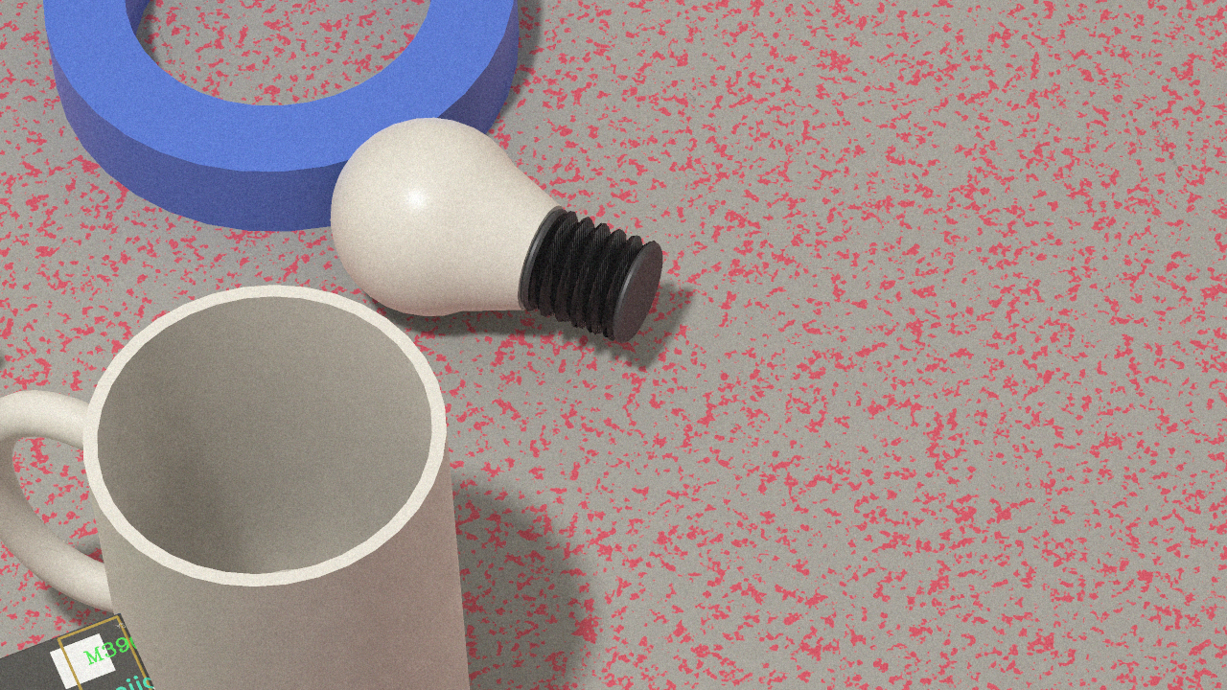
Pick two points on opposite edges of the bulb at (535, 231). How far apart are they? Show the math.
Real size ≈ 7.8 cm
Opposite edges: (332, 203), (661, 249)
Apparent size = √((661 − 332)² + (249 − 203)²) = 332 px
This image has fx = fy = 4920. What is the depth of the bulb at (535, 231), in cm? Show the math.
Depth = focal length × real size ÷ apparent size = 4920 × 7.8 ÷ 332 = 115.6 cm
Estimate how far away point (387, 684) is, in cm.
104.9
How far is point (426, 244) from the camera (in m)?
1.142
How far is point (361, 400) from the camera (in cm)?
106.7
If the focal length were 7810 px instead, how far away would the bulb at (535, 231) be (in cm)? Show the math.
Depth = focal length × real size ÷ apparent size = 7810 × 7.8 ÷ 332 = 183.5 cm
